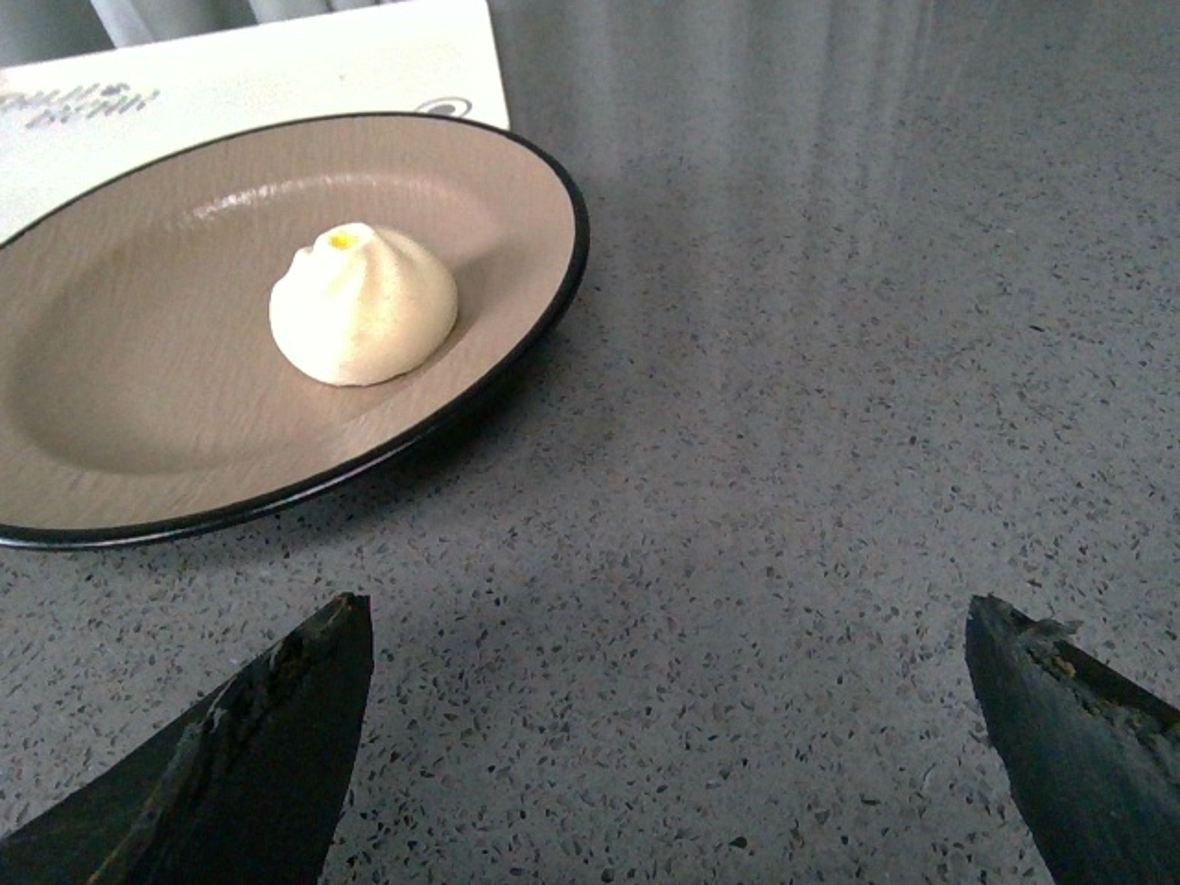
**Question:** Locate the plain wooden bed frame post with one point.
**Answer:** I can't find the plain wooden bed frame post in this picture.

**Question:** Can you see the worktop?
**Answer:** yes

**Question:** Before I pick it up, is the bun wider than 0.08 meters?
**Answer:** no

